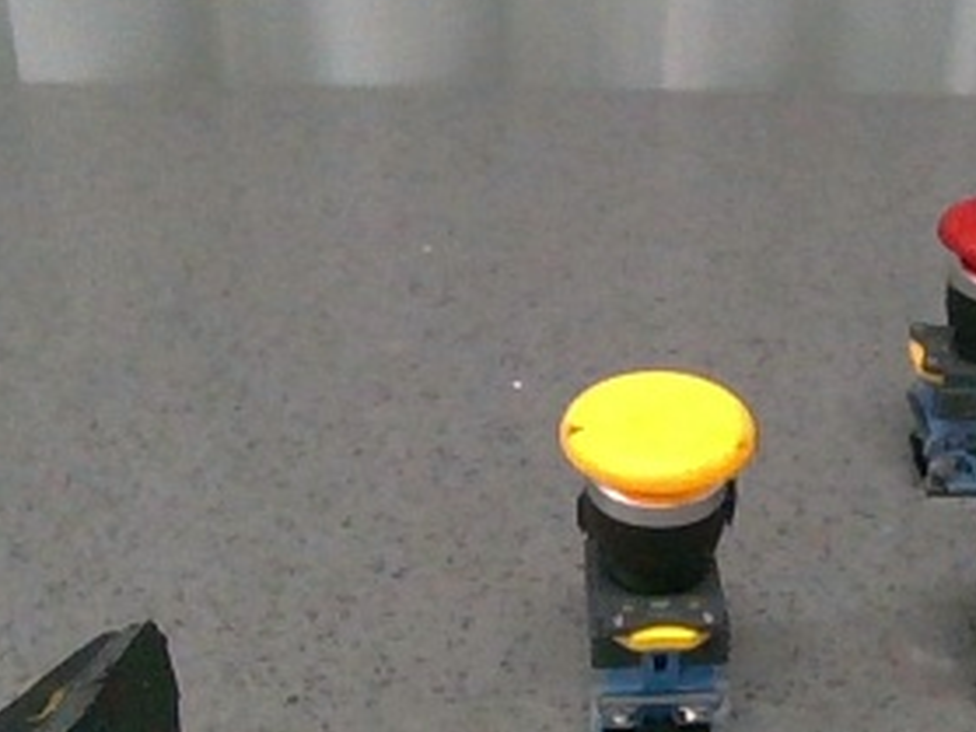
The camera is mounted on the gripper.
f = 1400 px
Does the yellow cap seen at column 655, row 439 fall inside the right half of the frame?
Answer: yes
If you faced the camera, which of your ears, left or right, would be farther from the yellow cap seen at column 655, row 439?
Answer: right
